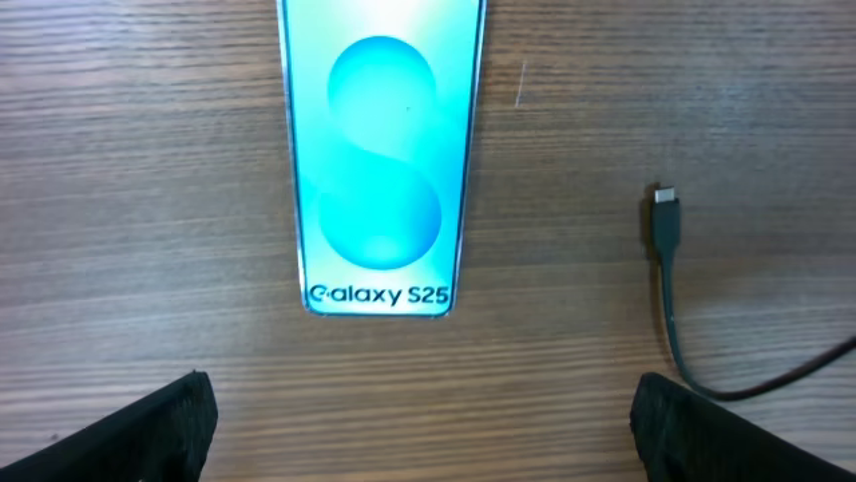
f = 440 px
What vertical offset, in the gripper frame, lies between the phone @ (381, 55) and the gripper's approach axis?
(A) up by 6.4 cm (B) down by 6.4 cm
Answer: A
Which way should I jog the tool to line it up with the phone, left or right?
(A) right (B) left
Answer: B
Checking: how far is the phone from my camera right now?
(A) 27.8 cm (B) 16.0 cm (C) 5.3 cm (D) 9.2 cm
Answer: B
